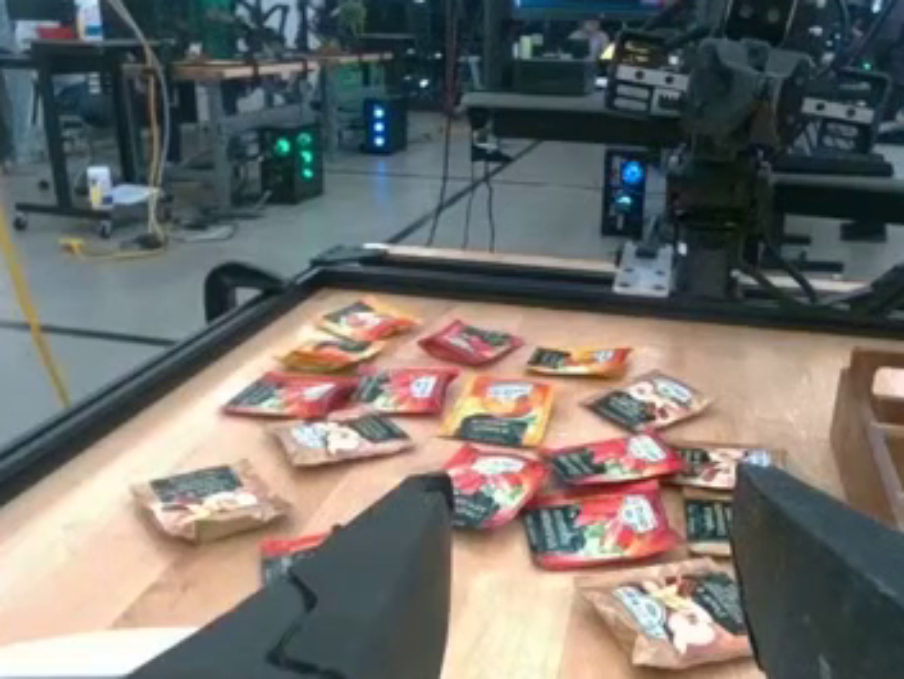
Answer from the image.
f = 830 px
Input: How far should the hand move laterally to line up with the red tea sachet at (595, 529)?
1: left by 0.033 metres 2: right by 0.033 metres
Output: 2: right by 0.033 metres
Input: For alignment with the red strawberry sachet at (631, 459), is a rightward move of the end effector required?
1: No 2: Yes
Output: 2: Yes
Input: gripper pushed 0.45 metres where it points... still short of the red tea sachet at (595, 529)?
1: Yes 2: No
Output: 2: No
Input: How much reach is still needed along the approach axis to get level with the red strawberry sachet at (631, 459)?
1: 0.199 metres 2: 0.548 metres 3: 0.330 metres 4: 0.120 metres
Output: 3: 0.330 metres
Input: From what the wrist cam shows, up or down to be dead-on the red tea sachet at (595, 529)?
1: up 2: down
Output: 2: down
